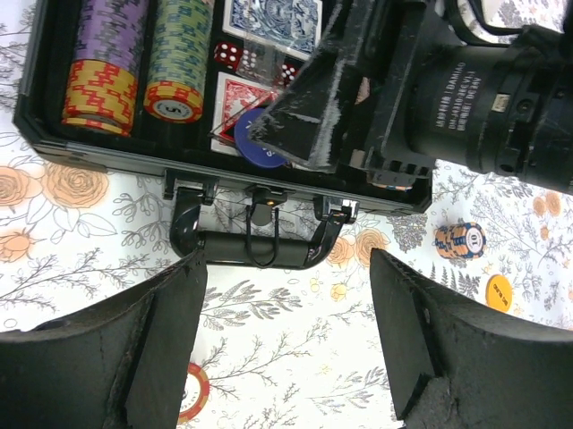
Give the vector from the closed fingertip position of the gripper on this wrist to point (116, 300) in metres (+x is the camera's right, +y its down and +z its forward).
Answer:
(-0.044, 0.003, -0.057)

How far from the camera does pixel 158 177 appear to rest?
0.879ft

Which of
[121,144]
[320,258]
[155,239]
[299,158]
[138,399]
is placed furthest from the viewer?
[320,258]

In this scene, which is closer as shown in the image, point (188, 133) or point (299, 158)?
point (299, 158)

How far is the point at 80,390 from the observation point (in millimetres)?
61

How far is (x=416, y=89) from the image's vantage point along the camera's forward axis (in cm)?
16.7

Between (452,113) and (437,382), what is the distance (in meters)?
0.119

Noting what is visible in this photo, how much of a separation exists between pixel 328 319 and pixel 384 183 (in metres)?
0.171

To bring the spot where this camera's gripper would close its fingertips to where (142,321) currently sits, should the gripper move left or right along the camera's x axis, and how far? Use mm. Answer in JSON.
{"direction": "left", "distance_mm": 35}

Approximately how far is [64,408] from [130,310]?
0.087ft

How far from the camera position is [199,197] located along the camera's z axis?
241 millimetres

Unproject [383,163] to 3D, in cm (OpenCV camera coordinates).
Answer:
(4.6, -2.6, 17.5)

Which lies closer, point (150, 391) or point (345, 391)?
point (150, 391)

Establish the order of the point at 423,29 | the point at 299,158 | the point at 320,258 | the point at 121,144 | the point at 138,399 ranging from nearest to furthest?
1. the point at 138,399
2. the point at 423,29
3. the point at 299,158
4. the point at 121,144
5. the point at 320,258

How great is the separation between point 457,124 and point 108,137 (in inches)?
7.82

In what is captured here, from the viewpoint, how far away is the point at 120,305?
8.9 cm

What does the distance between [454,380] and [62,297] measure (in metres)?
0.245

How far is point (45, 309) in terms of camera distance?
22.6 centimetres

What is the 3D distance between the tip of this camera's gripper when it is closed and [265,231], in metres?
0.149

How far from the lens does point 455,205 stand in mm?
420

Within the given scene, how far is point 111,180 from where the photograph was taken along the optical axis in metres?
0.253

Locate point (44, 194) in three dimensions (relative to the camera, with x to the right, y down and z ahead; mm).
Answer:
(-166, -14, 233)

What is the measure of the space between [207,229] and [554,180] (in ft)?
0.736

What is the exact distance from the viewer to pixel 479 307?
0.089 metres

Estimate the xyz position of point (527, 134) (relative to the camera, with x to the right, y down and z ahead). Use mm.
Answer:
(95, -33, 140)

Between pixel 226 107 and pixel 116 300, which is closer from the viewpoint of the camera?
pixel 116 300

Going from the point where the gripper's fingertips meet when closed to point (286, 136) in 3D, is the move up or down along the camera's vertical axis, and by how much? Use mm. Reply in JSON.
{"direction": "up", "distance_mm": 66}
